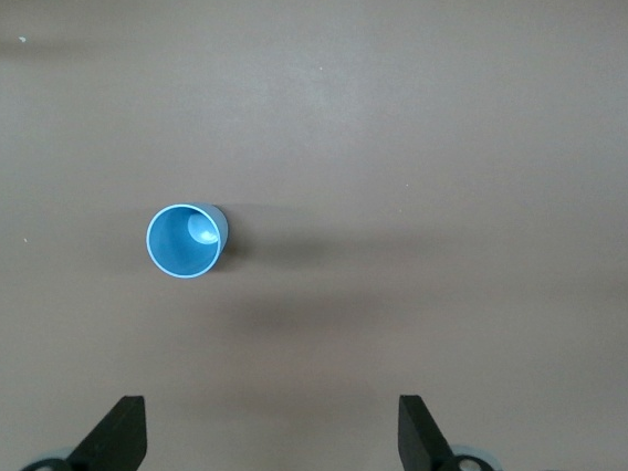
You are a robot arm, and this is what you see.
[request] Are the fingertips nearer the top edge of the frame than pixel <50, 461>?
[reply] yes
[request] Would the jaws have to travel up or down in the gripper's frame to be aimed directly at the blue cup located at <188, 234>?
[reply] up
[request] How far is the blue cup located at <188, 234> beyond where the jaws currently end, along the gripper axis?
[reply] 38.6 centimetres
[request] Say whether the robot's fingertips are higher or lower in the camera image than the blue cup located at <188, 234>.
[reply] lower
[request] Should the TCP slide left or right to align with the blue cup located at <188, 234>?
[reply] left
